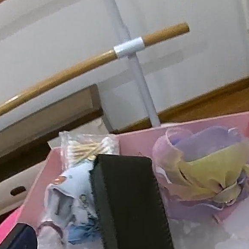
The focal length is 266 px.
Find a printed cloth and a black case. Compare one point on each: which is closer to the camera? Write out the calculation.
Printed cloth: pixel (67, 200), depth ≈ 24.9 cm
Black case: pixel (136, 226), depth ≈ 20.9 cm
Compare the depths: 20.9 < 24.9
Closer: black case
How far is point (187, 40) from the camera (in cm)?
152.8
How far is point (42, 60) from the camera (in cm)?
133.7
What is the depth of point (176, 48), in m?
1.544
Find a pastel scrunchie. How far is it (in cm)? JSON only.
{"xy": [204, 175], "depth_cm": 21.6}
